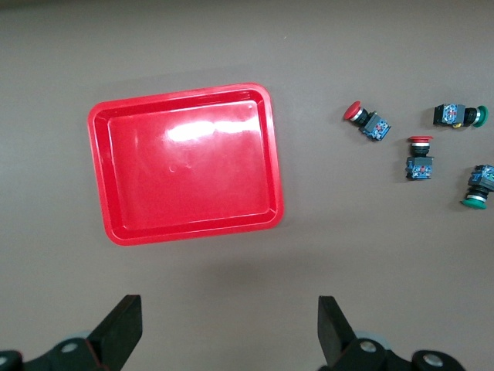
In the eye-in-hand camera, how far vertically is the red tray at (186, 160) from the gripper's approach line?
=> 8.0 centimeters up
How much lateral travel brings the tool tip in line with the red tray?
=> 10.9 centimeters left
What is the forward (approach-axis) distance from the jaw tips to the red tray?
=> about 40.7 centimeters
